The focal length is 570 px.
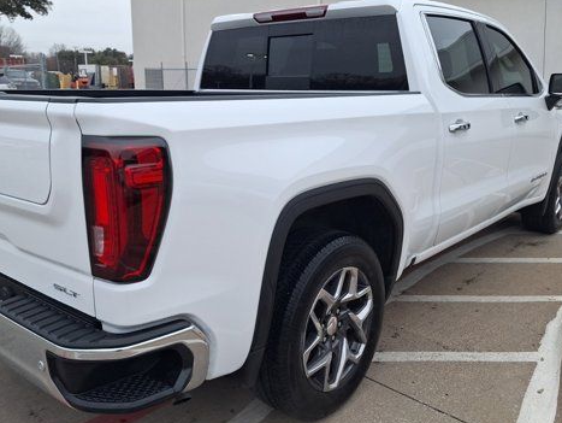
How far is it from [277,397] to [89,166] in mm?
1313

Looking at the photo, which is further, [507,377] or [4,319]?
[507,377]

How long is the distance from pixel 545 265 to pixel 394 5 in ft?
9.06

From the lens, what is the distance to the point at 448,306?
4.03 metres

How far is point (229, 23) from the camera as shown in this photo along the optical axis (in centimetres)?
423

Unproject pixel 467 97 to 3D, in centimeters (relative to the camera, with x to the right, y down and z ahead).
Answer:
(115, -71, 355)

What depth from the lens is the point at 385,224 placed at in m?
3.02

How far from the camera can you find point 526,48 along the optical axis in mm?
18697

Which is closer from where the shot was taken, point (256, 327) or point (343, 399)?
point (256, 327)

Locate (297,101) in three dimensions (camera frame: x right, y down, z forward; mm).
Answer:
(69, -455, 2365)

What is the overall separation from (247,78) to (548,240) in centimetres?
342

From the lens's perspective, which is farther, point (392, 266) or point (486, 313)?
point (486, 313)

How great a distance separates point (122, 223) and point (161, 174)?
7.9 inches

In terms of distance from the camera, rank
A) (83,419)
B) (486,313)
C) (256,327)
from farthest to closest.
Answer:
(486,313) → (83,419) → (256,327)

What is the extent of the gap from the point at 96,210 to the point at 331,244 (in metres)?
1.12

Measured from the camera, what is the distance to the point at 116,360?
5.96ft

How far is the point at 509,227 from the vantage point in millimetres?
6109

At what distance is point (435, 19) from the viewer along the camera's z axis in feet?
11.5

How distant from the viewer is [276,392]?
8.09 ft

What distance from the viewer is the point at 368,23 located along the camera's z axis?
134 inches

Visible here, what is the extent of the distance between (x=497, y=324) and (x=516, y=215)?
125 inches

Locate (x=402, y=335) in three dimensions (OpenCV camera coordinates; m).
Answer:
(0.76, 0.78, 3.60)

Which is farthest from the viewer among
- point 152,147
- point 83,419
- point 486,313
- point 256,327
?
point 486,313
